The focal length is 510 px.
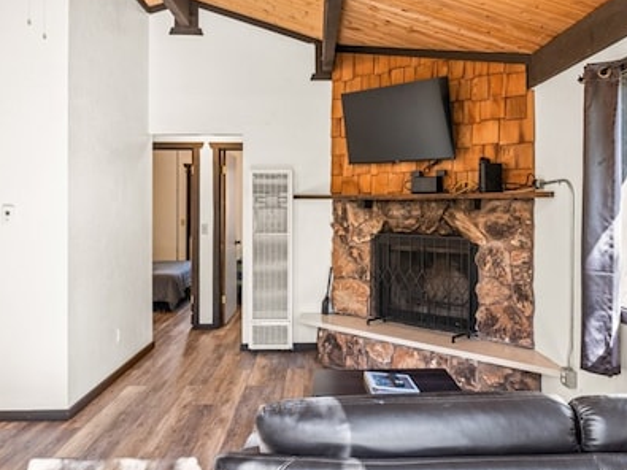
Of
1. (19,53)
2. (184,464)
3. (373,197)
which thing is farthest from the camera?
(373,197)

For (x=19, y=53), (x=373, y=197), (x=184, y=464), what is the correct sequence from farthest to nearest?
(x=373, y=197) > (x=19, y=53) > (x=184, y=464)

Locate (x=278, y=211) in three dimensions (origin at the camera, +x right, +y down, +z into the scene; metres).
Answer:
(-0.35, -0.24, 5.22)

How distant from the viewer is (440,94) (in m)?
4.07

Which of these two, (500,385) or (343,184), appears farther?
(343,184)

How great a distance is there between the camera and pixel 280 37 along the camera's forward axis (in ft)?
17.0

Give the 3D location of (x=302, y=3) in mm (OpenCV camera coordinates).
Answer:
(-87, -1932, 4220)

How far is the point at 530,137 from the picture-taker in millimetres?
3691

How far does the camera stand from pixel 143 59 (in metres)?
5.11

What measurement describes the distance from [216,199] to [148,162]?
993 millimetres

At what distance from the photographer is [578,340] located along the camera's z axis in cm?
320

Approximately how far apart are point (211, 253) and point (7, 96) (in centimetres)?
287

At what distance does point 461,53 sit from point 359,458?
357 centimetres

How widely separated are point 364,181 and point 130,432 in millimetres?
2850

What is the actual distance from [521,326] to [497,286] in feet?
1.12

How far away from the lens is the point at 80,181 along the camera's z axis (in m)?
3.79

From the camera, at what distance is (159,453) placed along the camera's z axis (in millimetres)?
3089

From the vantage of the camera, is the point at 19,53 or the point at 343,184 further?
the point at 343,184

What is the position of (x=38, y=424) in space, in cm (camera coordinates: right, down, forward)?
(-184, 127, 356)

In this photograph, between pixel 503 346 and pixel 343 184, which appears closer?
pixel 503 346

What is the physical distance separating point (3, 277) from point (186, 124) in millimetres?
2330

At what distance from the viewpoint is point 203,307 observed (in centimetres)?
613

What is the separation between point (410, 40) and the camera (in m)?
4.12
